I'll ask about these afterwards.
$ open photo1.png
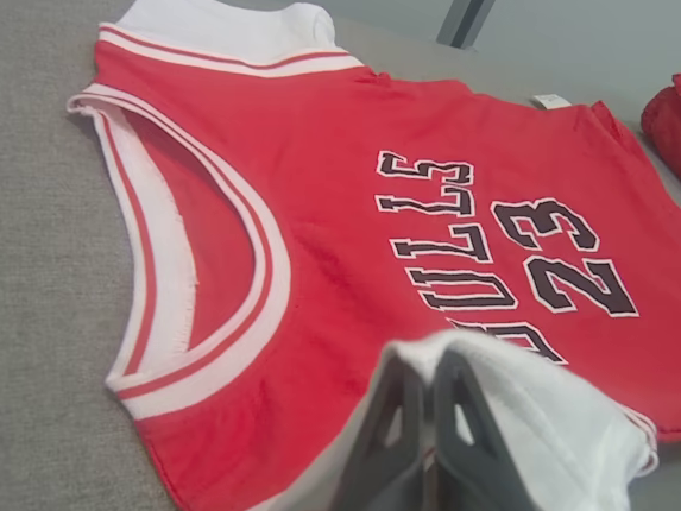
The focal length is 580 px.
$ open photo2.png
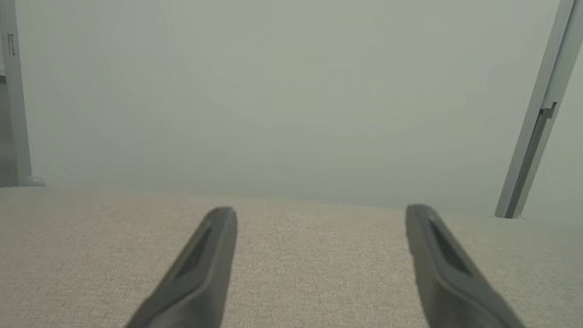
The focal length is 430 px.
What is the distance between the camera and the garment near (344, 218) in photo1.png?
~0.298 m
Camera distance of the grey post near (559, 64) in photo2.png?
~0.813 m
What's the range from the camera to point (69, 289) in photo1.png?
~0.236 m
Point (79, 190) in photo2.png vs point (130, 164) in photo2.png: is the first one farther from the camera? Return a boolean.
False
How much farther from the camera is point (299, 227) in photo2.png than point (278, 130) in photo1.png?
0.143 m
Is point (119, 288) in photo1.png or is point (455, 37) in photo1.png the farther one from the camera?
Point (455, 37) in photo1.png
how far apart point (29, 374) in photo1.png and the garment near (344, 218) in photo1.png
~0.150 m
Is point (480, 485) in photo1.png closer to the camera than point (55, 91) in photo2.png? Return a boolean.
True
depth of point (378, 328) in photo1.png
~0.257 m
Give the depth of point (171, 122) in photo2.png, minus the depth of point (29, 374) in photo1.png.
0.603 m
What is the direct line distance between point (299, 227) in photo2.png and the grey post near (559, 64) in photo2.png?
~0.682 m
